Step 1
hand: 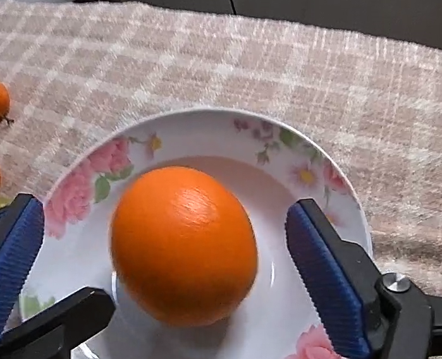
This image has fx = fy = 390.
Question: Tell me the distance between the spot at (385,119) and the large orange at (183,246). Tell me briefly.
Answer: approx 158 mm

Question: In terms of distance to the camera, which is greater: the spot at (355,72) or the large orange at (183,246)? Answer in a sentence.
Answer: The more distant is the spot at (355,72).

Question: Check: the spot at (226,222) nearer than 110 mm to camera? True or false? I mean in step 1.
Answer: False.

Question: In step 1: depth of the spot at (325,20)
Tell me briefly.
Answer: Close to 579 mm.

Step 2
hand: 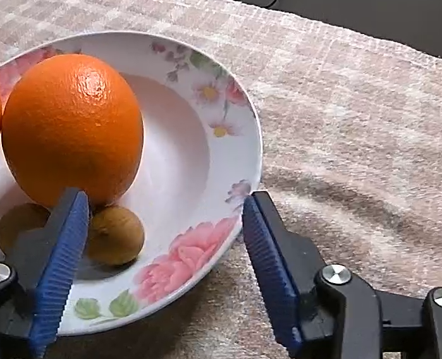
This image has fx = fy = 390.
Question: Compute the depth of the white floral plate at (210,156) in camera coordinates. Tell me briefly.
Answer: 183 mm, roughly.

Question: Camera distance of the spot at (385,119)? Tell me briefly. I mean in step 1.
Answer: Somewhere near 234 mm.

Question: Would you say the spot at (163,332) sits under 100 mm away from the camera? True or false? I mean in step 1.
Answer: False.

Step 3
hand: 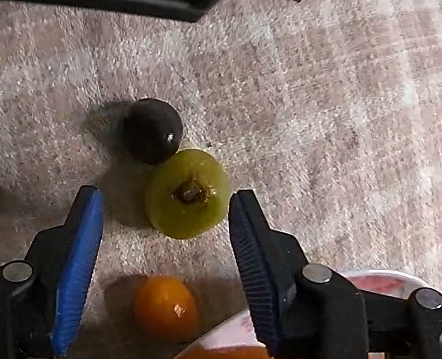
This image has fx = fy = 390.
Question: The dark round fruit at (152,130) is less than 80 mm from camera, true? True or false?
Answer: False.

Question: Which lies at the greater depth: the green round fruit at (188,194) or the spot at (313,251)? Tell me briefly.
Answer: The spot at (313,251), by depth.

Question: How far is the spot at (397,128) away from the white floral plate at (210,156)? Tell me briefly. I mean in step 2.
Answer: Somewhere around 120 mm.

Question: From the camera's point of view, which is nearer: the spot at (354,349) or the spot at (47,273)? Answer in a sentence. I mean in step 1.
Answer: The spot at (354,349) is the nearer one.

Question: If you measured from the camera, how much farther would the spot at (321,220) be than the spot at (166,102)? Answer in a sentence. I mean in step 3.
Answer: The spot at (321,220) sits 25 mm further back.

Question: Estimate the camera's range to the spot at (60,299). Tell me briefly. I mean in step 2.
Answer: 87 mm.

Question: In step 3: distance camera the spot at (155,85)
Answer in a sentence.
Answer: I'd say 150 mm.

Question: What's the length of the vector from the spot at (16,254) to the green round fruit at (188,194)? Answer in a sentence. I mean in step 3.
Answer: My estimate is 75 mm.

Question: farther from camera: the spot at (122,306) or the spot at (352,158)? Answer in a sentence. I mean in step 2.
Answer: The farther one is the spot at (352,158).

